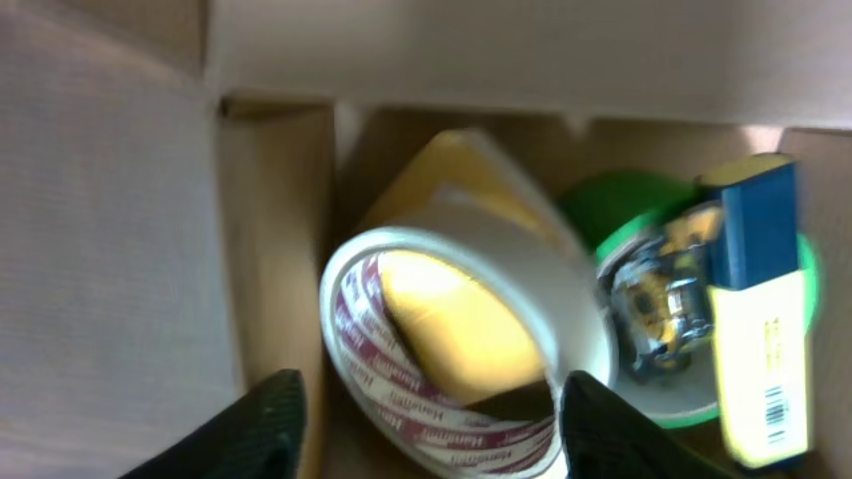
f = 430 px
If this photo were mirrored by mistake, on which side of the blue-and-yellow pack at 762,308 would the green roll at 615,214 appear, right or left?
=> Right.
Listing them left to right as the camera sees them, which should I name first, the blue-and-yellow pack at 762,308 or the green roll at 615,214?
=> The green roll.
